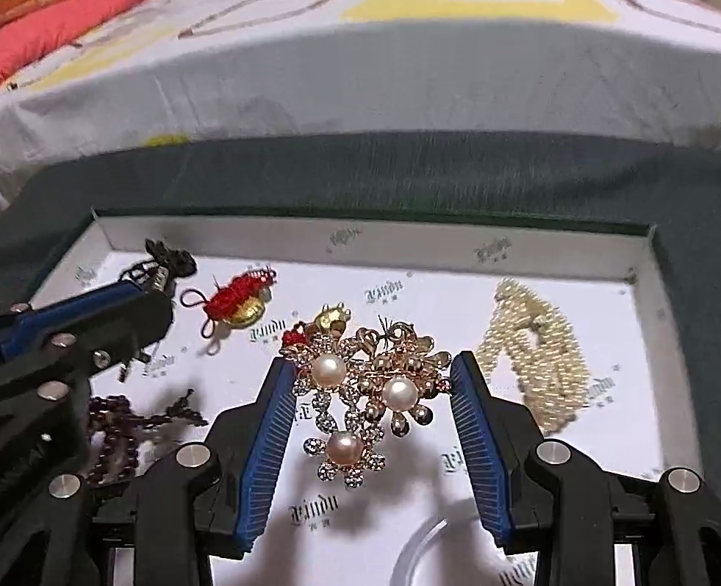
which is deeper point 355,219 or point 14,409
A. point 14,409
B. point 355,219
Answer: B.
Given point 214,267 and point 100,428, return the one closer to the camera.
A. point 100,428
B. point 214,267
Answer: A.
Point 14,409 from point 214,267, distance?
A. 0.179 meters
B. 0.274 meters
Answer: A.
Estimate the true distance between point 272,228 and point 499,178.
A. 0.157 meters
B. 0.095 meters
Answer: A.
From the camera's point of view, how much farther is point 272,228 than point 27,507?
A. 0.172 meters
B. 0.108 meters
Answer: A.
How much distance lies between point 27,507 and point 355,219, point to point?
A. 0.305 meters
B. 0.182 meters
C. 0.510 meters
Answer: B.
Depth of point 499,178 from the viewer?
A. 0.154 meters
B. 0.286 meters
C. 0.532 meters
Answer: B.
